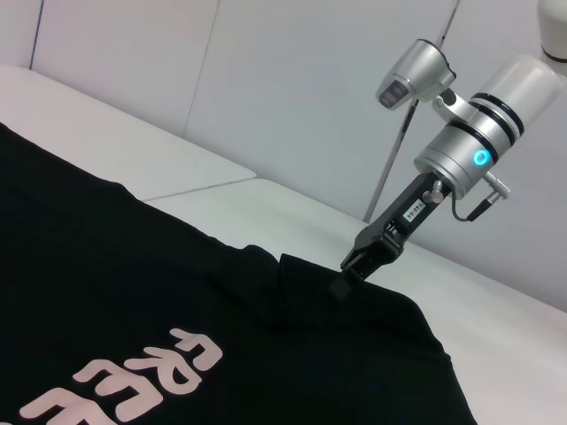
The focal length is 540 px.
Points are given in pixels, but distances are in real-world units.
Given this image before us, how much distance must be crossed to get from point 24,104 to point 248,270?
1.789 feet

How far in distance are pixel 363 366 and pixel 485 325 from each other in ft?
0.840

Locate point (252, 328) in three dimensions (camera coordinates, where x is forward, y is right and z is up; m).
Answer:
(0.455, -0.021, -0.095)

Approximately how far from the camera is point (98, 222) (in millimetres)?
548

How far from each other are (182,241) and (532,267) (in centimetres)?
54.5

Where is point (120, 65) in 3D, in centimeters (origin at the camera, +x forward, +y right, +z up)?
(103.3, -29.9, 28.8)

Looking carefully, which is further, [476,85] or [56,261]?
[476,85]

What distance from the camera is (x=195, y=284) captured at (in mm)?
493

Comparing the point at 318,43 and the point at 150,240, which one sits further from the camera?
the point at 318,43

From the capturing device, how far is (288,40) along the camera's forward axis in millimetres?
900

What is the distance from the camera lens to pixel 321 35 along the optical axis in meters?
0.878

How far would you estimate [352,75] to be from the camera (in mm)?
870

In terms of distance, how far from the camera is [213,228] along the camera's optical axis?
0.644 metres

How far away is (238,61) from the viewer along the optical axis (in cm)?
94.0

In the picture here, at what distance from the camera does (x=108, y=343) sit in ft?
1.225

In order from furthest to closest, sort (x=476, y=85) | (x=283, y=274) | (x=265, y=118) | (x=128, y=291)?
(x=265, y=118) > (x=476, y=85) > (x=283, y=274) > (x=128, y=291)

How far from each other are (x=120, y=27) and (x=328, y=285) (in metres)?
0.735
